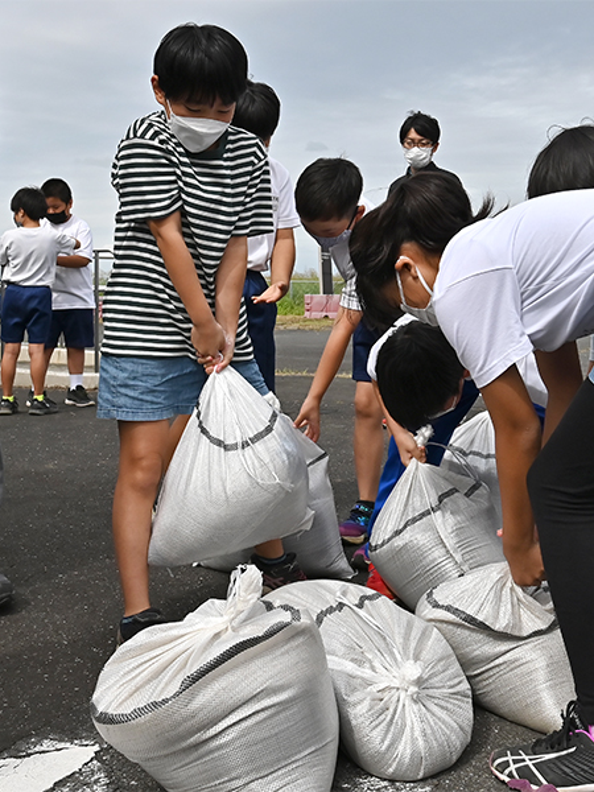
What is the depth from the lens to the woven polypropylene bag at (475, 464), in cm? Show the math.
Opposite edges: (490, 418), (500, 528)
Actual size across the line of sight: about 36.1 cm
Size in the image = sqrt((500 - 490)^2 + (528 - 418)^2) = 110 px
Focal length: about 970 px
Depth = focal length * actual size / size in the image = 970 * 36.1 / 110 = 318.3 cm
